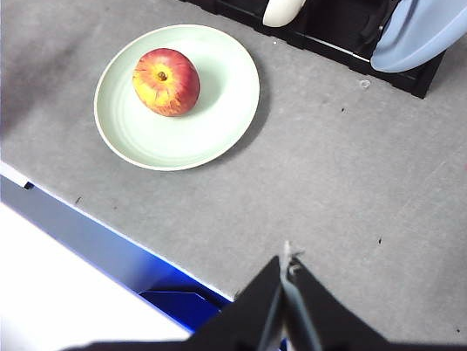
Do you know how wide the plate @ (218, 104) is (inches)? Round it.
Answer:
approximately 8 in
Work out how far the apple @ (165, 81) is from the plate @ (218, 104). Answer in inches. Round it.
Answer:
approximately 3 in
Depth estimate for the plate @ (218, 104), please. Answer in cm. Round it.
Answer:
approximately 49 cm
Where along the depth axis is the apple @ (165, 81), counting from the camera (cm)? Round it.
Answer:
approximately 43 cm
